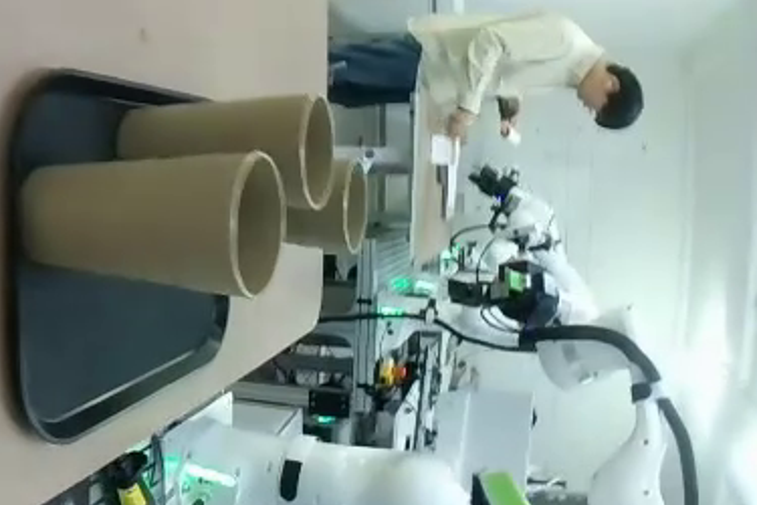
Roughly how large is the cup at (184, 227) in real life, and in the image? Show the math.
True size ≈ 17.1 cm
Opposite edges: (22, 236), (284, 222)
Size in the image = √((284 − 22)² + (236 − 222)²) = 262 px
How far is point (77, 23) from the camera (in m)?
0.508
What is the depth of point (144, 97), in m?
0.593
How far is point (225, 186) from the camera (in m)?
0.397
